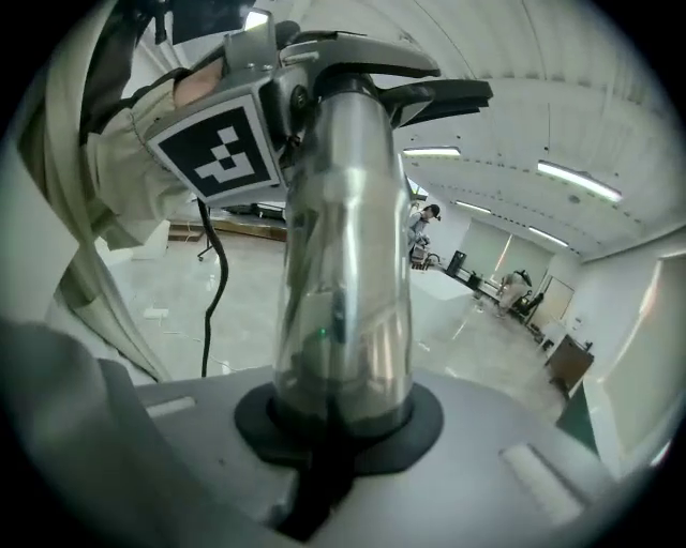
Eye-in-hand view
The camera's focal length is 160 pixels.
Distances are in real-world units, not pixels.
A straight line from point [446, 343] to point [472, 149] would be 312cm long.
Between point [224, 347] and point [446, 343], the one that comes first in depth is point [224, 347].
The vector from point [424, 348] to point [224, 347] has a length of 177cm.
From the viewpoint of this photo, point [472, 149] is 191cm away.
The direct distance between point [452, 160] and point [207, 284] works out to 458cm.
